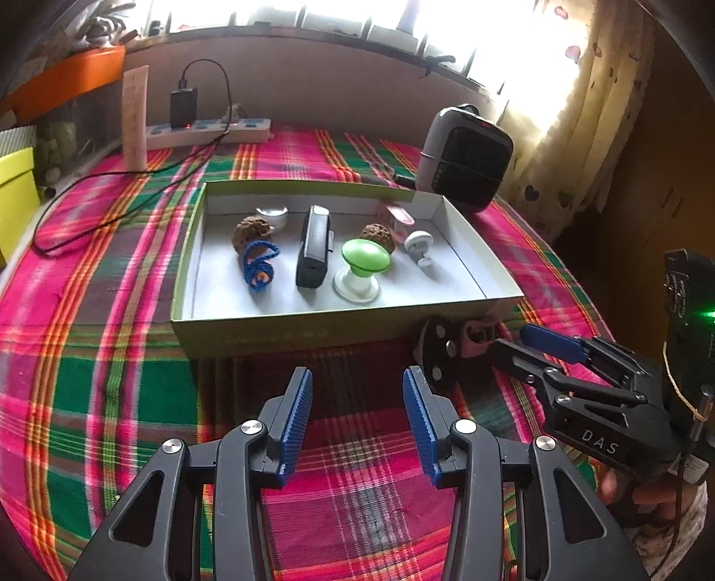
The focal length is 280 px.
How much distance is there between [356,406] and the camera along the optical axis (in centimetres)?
14.5

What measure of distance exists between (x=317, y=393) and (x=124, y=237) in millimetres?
217

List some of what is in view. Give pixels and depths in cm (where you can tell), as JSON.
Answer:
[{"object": "curtain", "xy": [577, 111]}, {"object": "tall tube", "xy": [133, 119]}, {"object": "blue cord toy", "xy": [257, 266]}, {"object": "white knob", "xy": [418, 243], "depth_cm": 23.2}, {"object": "small white jar", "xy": [271, 214]}, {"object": "green knob", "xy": [364, 255], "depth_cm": 17.7}]

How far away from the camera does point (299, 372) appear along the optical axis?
11.2 centimetres

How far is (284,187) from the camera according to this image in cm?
22.0

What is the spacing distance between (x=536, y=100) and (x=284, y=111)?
66.4cm

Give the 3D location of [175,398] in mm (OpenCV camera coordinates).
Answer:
(-97, 51, 118)

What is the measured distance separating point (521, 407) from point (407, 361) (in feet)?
0.324

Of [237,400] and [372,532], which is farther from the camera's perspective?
[237,400]

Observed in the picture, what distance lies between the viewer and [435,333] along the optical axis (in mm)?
163

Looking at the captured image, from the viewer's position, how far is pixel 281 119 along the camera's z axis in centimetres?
46.3

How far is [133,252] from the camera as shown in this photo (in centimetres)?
16.9

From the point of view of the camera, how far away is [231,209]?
217 mm

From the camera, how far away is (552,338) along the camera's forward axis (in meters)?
0.168

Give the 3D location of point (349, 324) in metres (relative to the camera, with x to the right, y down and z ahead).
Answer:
(-0.004, 0.011, 0.149)

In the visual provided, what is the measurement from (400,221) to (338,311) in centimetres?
13.2

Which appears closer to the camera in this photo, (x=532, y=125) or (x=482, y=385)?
(x=482, y=385)

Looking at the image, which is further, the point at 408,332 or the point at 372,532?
the point at 408,332
